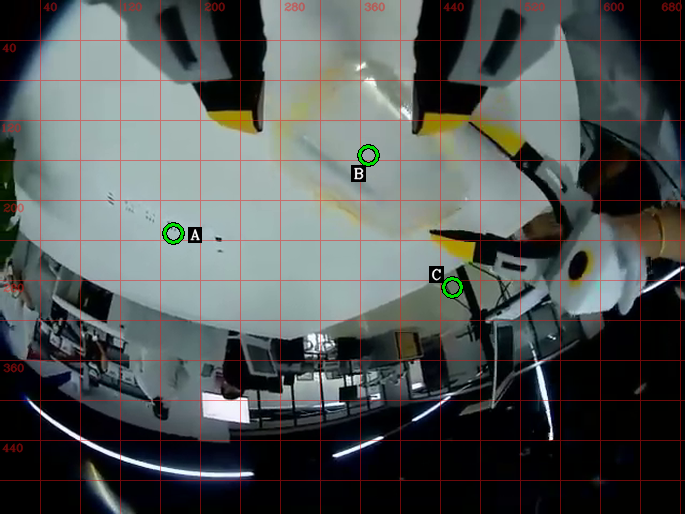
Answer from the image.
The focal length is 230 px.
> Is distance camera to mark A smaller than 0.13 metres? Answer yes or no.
no
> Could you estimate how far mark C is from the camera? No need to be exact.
approx. 2.7 metres
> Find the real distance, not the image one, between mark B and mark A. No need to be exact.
approx. 0.3 metres
